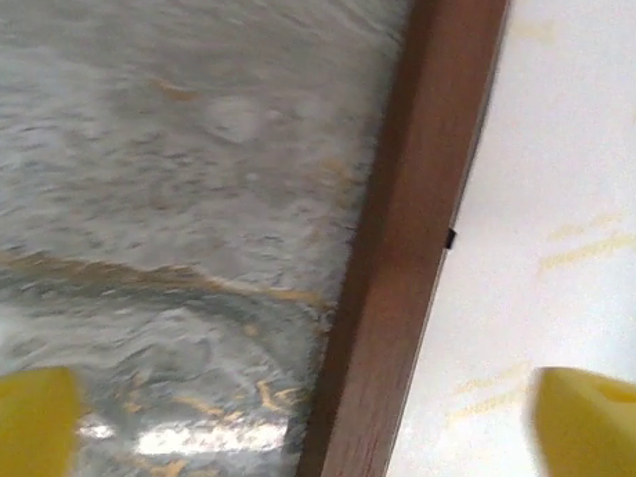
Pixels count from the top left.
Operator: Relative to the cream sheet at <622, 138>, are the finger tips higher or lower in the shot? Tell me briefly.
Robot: The finger tips are lower in the shot.
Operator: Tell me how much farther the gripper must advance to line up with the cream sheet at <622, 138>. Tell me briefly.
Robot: The axial distance from the jaws to the cream sheet at <622, 138> is 0.062 meters.
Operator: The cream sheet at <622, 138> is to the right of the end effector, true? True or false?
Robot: True.
